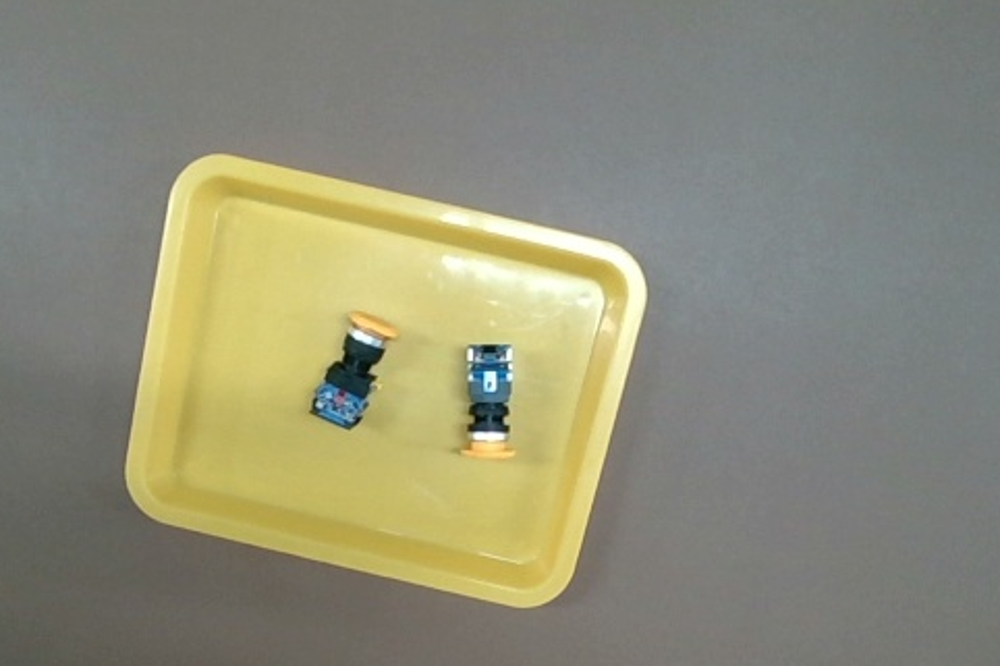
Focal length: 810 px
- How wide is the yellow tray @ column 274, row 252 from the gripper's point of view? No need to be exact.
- Maybe 33 cm.
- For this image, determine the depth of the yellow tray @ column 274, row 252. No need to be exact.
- That's 57 cm.
